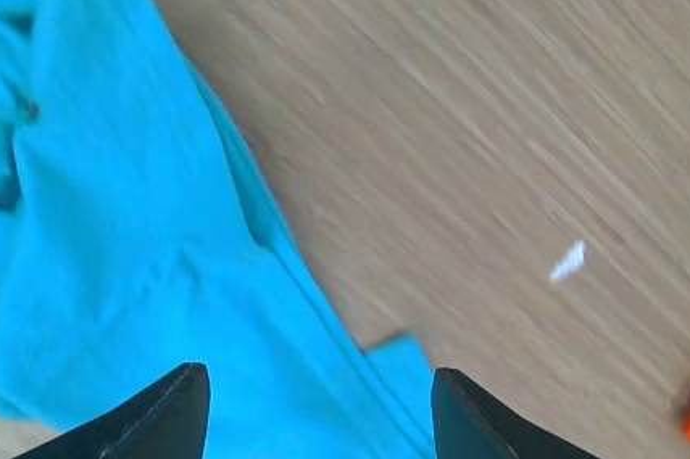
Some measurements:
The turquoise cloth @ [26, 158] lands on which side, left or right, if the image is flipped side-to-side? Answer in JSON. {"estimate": "right"}
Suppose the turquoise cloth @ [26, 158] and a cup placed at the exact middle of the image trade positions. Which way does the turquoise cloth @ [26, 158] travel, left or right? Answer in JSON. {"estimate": "right"}
